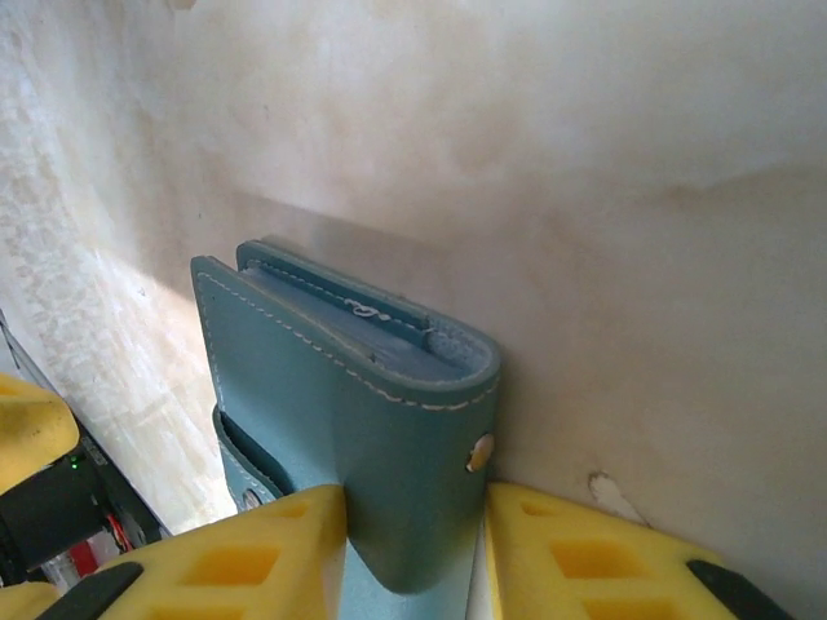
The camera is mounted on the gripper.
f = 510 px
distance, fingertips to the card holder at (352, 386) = 3.1 cm
